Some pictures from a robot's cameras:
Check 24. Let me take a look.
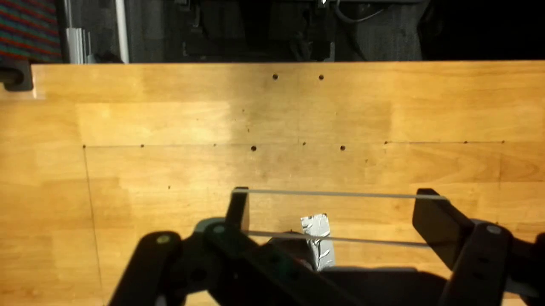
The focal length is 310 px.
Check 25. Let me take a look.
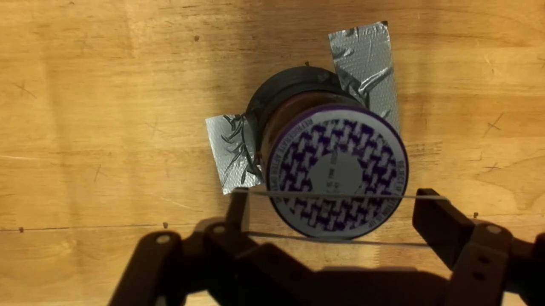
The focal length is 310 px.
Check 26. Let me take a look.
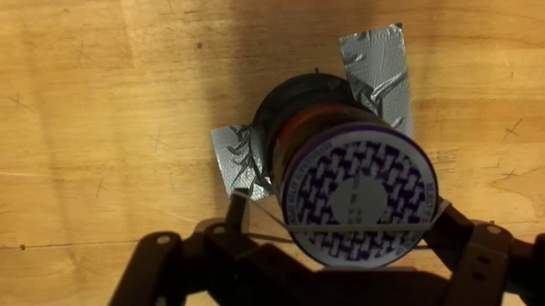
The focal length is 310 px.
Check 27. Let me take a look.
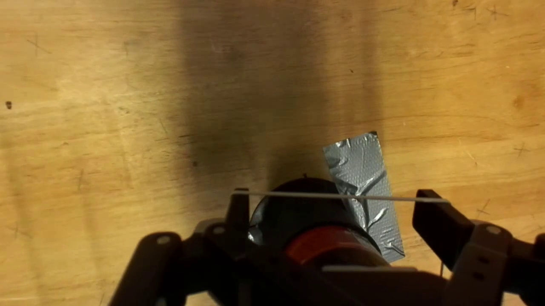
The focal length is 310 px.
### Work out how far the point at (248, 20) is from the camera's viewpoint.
about 24.1 centimeters

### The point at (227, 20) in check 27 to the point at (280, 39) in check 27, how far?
about 4.3 centimeters

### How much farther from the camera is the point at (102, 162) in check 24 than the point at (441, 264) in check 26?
26.2 centimeters

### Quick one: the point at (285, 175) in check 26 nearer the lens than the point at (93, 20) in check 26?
yes

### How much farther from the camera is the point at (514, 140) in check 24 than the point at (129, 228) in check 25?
27.8 centimeters

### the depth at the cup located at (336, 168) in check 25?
about 15.2 centimeters

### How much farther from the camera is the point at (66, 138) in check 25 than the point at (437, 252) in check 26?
13.0 centimeters

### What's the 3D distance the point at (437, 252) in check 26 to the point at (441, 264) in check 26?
about 19.3 centimeters

